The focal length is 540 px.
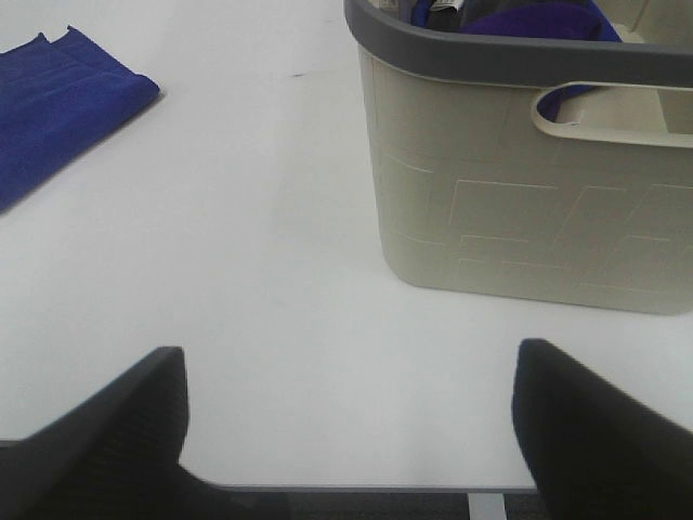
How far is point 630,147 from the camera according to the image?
23.3 centimetres

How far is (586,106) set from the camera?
483mm

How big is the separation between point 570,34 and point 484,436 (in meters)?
0.359

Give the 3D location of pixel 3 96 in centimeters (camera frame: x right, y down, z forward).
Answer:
(-31.0, -13.1, 49.5)

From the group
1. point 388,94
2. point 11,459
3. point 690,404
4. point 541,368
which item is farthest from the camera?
point 690,404

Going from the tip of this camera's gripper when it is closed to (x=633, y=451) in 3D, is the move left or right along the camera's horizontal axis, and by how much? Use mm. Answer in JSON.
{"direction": "right", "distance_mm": 40}

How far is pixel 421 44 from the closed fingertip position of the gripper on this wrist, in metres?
0.137

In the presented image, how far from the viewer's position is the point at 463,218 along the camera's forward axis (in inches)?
11.77

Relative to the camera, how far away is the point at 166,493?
107 millimetres

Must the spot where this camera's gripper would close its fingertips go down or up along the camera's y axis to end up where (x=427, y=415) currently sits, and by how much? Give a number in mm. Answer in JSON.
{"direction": "down", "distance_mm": 76}

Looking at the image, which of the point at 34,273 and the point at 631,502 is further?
the point at 34,273

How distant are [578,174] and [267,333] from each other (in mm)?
219

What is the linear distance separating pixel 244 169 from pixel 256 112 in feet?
0.223

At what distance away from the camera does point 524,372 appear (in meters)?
0.114

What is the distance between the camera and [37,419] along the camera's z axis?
0.339 meters

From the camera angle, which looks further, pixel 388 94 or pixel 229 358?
pixel 229 358

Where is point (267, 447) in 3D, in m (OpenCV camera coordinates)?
(-0.047, 0.124, 0.327)

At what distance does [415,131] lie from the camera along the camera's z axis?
0.813 feet

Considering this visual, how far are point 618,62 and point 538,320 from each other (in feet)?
0.696

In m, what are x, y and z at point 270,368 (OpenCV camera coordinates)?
(-0.050, 0.083, 0.354)

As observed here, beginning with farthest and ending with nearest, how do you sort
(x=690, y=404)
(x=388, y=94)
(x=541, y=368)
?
(x=690, y=404) → (x=388, y=94) → (x=541, y=368)

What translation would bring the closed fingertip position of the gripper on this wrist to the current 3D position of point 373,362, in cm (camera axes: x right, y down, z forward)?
(1.7, 4.8, 23.5)

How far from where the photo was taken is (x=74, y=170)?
45.2 centimetres

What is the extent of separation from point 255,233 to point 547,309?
0.218m

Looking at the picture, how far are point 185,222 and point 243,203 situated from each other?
4.6cm

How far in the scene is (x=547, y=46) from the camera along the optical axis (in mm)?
196

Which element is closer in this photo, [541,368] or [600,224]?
[541,368]
